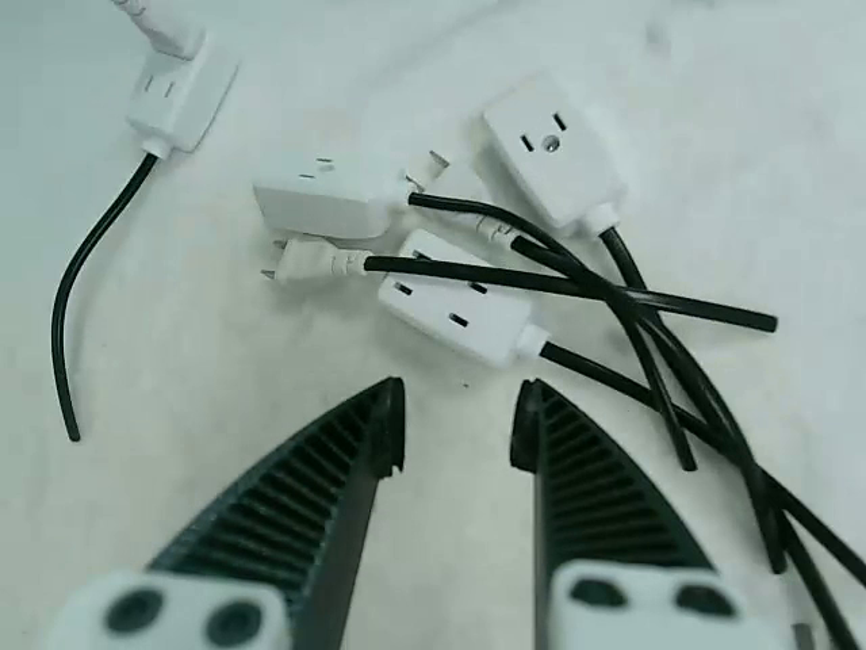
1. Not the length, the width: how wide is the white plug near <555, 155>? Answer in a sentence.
The width across the white plug near <555, 155> works out to 2.7 centimeters.
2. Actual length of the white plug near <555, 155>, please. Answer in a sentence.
The actual length of the white plug near <555, 155> is close to 5.4 centimeters.
